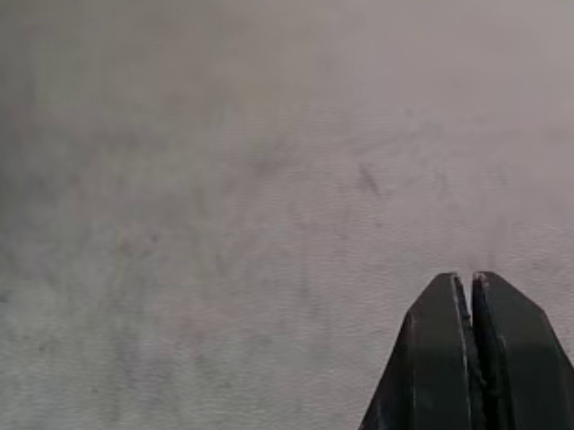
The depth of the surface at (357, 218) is 14.7 cm.
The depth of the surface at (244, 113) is 16.2 cm.
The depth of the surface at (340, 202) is 14.9 cm.
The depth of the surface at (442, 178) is 15.0 cm.
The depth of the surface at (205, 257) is 14.4 cm.
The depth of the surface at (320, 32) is 17.3 cm.
